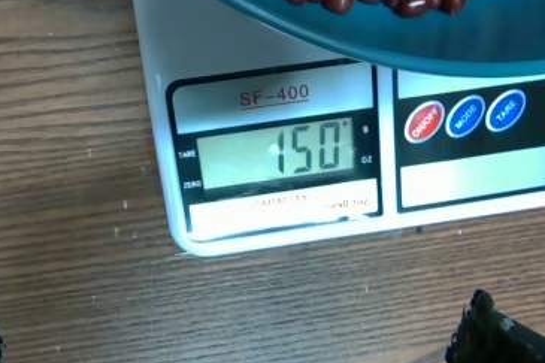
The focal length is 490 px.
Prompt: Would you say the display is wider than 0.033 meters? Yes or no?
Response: No

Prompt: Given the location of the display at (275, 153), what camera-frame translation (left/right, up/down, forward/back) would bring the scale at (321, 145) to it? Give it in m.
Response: 0.016 meters to the left, then 0.003 meters down, then 0.001 meters back

